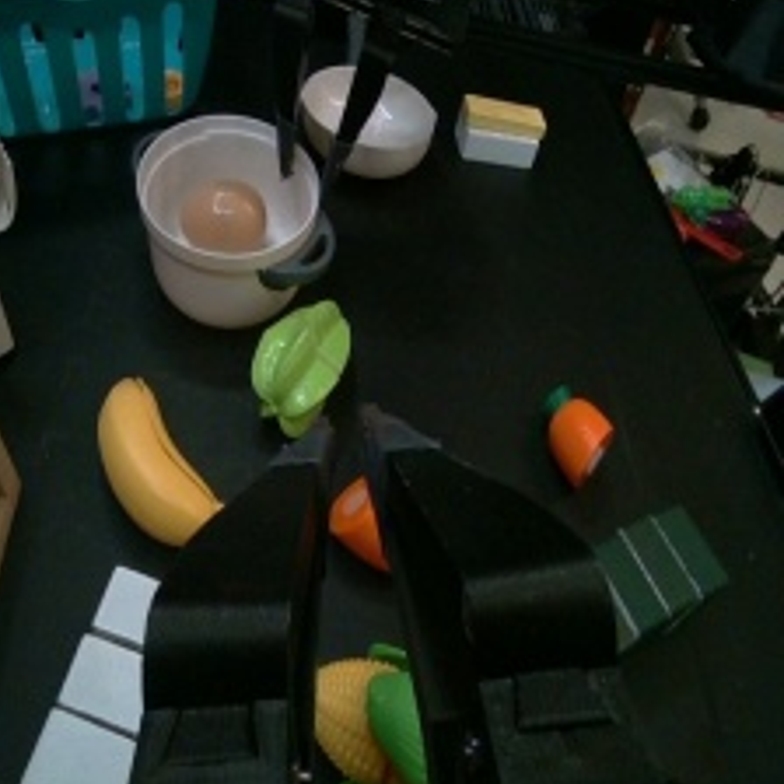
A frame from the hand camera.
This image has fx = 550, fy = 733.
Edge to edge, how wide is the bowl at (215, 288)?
about 10.7 cm

